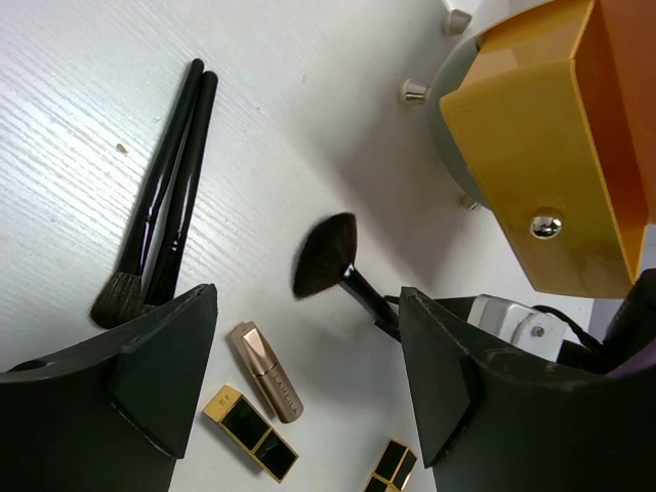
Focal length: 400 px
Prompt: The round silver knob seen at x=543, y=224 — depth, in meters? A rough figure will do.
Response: The round silver knob seen at x=543, y=224 sits about 0.29 m away.

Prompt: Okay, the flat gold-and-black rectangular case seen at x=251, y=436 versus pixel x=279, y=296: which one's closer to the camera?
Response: The flat gold-and-black rectangular case seen at x=251, y=436 is nearer the lens.

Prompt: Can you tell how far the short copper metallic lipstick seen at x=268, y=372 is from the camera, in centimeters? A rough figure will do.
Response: 28 cm or so.

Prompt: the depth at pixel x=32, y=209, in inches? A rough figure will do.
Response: About 8 in from the camera.

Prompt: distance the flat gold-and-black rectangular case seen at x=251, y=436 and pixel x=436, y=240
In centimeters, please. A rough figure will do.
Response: Straight line: 28 cm.

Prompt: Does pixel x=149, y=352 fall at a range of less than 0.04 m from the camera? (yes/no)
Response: No.

